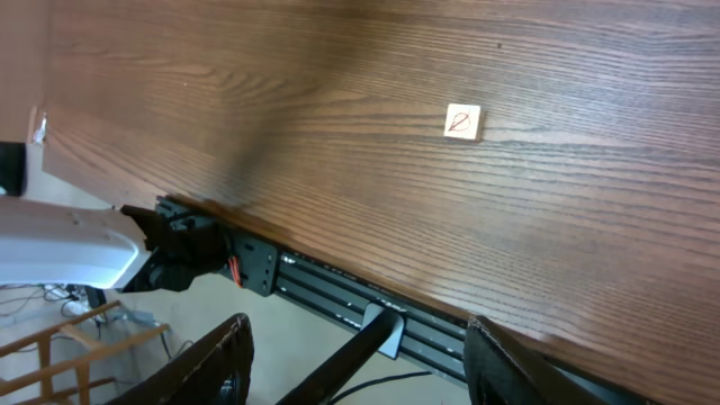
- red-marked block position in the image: (464, 122)
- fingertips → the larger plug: not in view
